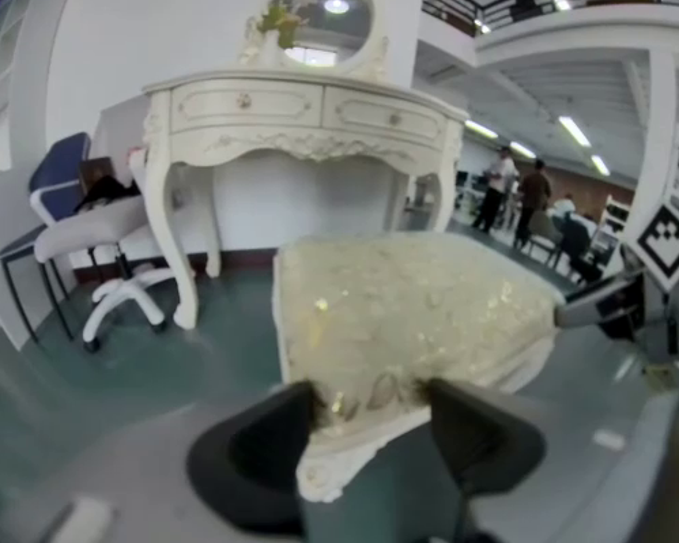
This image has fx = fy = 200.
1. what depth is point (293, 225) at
Point (293, 225) sits about 101.8 centimetres away.
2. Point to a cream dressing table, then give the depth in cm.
(300, 117), 47.1 centimetres
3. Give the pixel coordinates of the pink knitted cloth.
I can't tell, because I don't see any pink knitted cloth.
